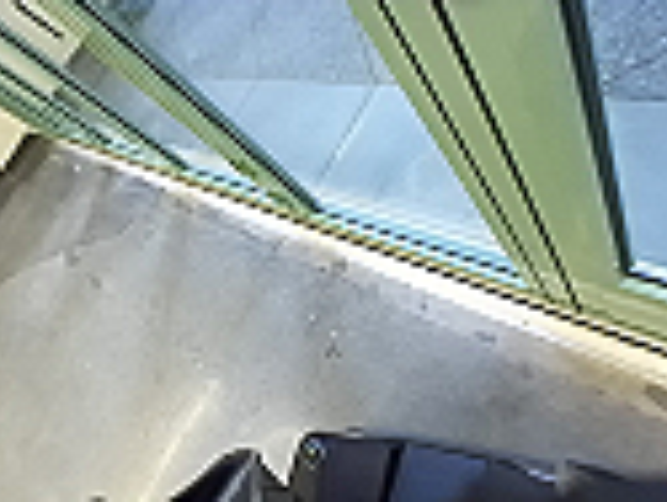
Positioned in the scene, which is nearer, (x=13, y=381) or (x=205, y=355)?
(x=205, y=355)

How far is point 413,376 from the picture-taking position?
1.22 meters

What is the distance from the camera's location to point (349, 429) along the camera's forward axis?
4.086ft

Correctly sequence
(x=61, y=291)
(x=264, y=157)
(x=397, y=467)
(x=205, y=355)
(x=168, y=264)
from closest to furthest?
(x=397, y=467), (x=264, y=157), (x=205, y=355), (x=168, y=264), (x=61, y=291)

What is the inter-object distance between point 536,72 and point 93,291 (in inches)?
87.52

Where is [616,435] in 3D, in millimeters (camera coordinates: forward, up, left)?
(937, -362, -555)

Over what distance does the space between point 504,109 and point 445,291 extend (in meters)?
0.78

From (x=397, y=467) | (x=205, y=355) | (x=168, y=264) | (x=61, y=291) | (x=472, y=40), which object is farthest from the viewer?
(x=61, y=291)

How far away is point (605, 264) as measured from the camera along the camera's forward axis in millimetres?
791

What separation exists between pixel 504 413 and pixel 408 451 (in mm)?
269

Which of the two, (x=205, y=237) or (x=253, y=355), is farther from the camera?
(x=205, y=237)

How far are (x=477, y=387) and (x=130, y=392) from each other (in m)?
1.29

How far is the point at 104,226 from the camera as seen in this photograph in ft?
8.05

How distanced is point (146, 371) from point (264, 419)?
616 mm

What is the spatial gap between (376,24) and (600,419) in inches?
34.89

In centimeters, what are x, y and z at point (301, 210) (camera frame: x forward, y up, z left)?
(160.5, 13.3, 10.6)

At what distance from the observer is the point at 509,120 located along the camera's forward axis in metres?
0.56

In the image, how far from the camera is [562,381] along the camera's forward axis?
1.03m

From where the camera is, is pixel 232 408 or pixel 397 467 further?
pixel 232 408

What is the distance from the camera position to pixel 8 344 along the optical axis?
2.45 metres

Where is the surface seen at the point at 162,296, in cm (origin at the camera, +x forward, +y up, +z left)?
(193.4, -18.2, 68.0)

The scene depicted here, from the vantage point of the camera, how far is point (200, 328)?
1735 millimetres

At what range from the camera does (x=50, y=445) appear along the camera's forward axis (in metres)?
1.90
